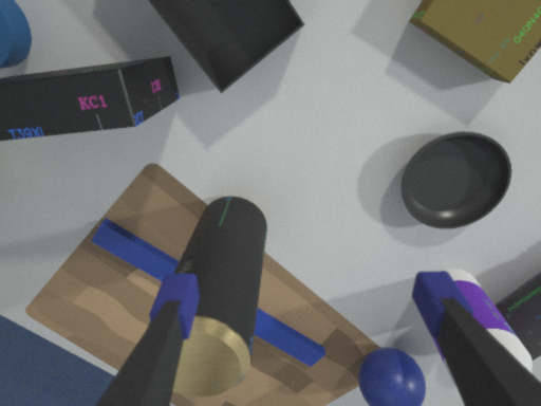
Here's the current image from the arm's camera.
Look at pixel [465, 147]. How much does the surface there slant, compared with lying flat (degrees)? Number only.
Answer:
0
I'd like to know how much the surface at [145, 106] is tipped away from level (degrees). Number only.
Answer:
90
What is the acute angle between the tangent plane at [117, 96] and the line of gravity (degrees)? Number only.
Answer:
90
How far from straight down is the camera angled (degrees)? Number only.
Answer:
26
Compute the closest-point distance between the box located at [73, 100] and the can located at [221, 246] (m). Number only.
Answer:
0.076
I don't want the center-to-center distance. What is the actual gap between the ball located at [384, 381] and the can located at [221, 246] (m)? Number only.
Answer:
0.141
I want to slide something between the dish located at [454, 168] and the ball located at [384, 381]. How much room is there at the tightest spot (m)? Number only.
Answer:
0.123
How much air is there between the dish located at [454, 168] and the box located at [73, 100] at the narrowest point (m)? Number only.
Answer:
0.161
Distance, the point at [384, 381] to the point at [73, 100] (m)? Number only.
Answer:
0.298
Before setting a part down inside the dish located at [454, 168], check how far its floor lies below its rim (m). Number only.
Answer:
0.012
